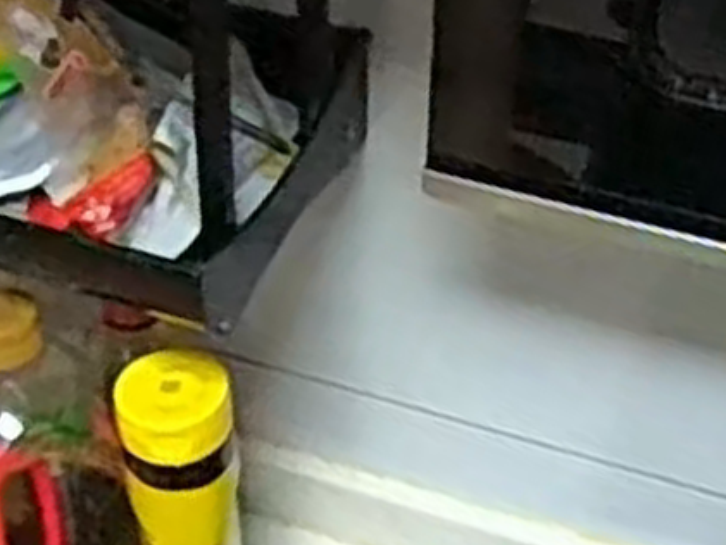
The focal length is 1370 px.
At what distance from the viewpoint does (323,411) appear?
31.25 inches

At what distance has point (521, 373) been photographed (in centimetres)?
78.1

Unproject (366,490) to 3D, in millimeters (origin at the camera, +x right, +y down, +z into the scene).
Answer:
(2, 127, 809)

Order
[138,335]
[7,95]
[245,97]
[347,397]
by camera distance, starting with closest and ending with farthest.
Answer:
[7,95] < [245,97] < [138,335] < [347,397]

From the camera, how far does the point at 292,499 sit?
817mm

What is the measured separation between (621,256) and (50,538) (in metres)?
0.330

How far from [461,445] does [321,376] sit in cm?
9.7

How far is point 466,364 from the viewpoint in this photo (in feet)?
2.554

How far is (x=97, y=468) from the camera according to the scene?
69.9cm

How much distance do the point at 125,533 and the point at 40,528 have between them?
0.151 ft

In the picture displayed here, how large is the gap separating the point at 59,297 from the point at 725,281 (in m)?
0.356

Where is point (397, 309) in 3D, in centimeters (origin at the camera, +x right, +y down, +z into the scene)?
(1.9, 2.0, 75.5)

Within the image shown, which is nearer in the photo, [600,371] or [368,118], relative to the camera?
[368,118]

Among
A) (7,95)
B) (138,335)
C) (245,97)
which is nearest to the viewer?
(7,95)

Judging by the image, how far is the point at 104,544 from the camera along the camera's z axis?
27.91 inches

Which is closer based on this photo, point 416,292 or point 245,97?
point 245,97

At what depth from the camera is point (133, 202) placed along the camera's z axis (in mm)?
551

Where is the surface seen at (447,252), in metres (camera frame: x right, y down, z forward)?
(0.045, -0.011, 0.731)

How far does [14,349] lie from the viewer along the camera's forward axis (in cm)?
63.1

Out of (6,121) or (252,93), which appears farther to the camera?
(252,93)

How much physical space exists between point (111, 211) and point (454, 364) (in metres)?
0.289

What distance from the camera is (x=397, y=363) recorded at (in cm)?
77.8

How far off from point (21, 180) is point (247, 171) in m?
0.097
